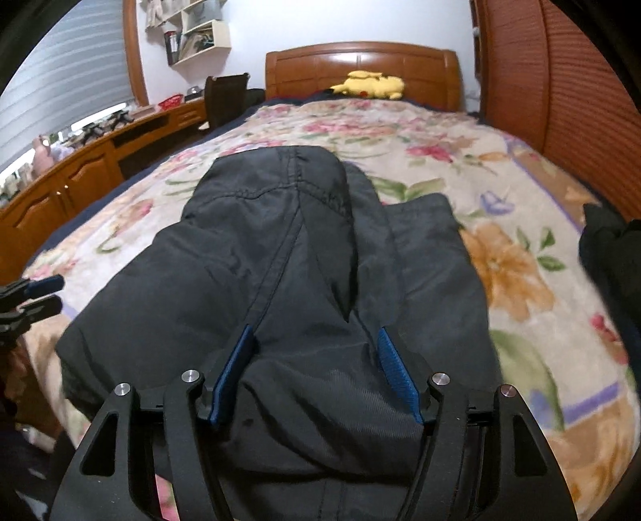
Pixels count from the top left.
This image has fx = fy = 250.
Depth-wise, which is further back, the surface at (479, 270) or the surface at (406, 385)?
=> surface at (479, 270)
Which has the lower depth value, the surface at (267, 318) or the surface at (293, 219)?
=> surface at (267, 318)
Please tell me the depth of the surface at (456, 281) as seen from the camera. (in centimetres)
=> 16.1
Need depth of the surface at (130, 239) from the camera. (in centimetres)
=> 35.5
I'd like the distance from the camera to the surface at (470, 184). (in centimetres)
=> 37.2
